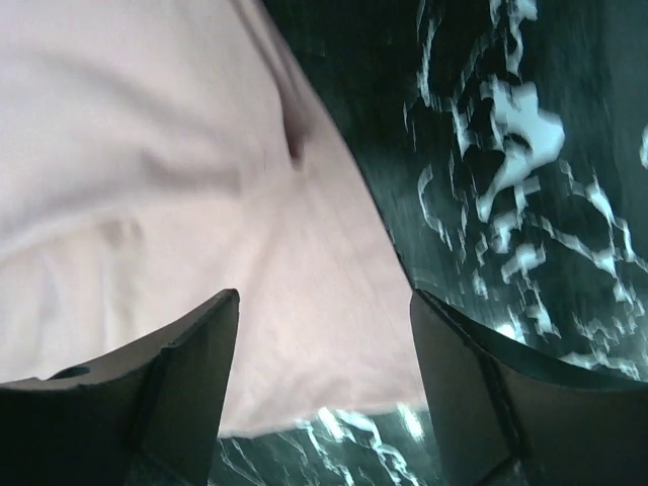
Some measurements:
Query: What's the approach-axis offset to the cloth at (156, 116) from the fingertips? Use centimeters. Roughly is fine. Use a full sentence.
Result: In the gripper's forward direction, the gap from the tips to the cloth at (156, 116) measures 9cm.
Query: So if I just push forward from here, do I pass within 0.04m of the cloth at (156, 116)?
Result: No
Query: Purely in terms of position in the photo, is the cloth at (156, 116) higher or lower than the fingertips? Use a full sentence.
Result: The cloth at (156, 116) is higher in the photo.
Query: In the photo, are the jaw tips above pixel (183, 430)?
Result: Yes.
